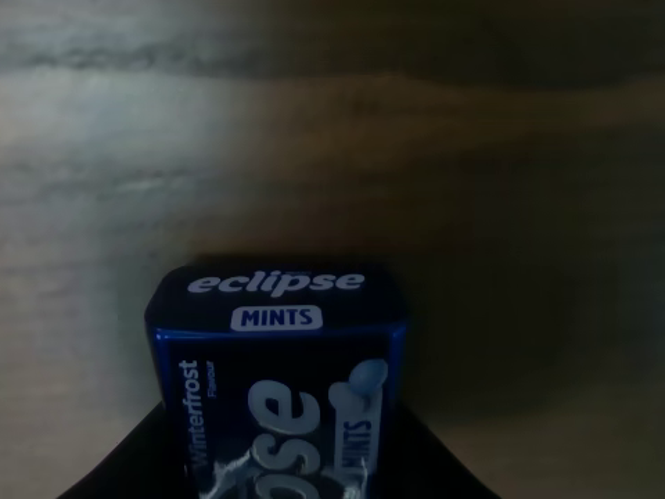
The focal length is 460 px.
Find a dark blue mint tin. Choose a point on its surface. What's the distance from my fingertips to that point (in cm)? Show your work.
Where the fingertips would meet: pixel (293, 393), depth ~ 9.9 cm
Dark blue mint tin: pixel (275, 334), depth ~ 6.3 cm
Forward = object depth - fingertip depth = 6.3 - 9.9 = -3.6 cm
Right of the fingertips ~ -0.3 cm
Down from the fingertips ~ -1.9 cm
Distance = sqrt(forward**2 + right**2 + down**2) = sqrt((-3.6)**2 + (-0.3)**2 + (-1.9)**2) = 4.1 cm
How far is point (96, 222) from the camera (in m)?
0.081
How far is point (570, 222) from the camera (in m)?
0.087
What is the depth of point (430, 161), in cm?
8.1
